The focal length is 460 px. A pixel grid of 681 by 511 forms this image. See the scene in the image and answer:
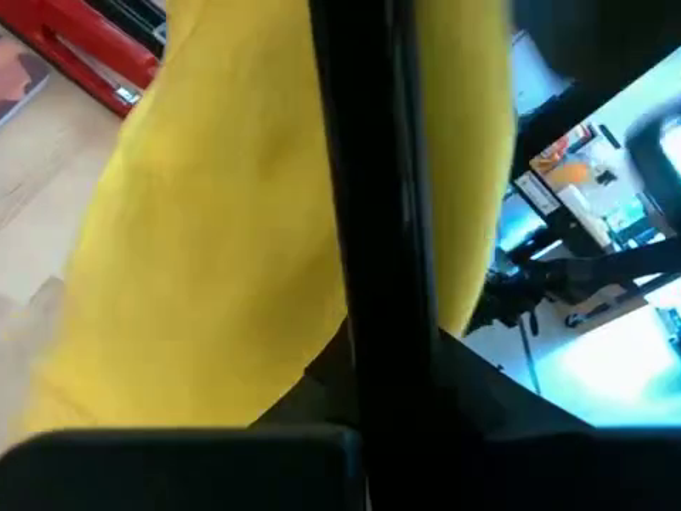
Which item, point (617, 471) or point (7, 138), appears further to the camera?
point (7, 138)

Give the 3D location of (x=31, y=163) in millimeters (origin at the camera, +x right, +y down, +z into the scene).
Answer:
(-266, -79, 400)

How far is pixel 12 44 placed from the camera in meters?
0.442

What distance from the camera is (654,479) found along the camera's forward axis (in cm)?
3.5

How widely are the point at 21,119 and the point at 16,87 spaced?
0.100ft

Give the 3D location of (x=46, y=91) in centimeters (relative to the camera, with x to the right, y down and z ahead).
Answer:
(-28.8, -16.0, 45.4)

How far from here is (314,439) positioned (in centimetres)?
3.6

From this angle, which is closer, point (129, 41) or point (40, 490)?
point (40, 490)

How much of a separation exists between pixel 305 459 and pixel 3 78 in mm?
511

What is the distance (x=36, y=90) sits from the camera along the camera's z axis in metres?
0.437

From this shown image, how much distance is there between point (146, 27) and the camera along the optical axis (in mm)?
596

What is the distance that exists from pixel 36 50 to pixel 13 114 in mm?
105

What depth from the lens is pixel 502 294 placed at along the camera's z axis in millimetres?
804

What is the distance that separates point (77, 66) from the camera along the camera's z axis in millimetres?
481

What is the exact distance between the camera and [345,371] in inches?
2.95

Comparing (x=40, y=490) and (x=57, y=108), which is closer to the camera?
(x=40, y=490)

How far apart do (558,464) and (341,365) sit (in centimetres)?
4.4

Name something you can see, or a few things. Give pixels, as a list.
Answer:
- yellow fabric (220,243)
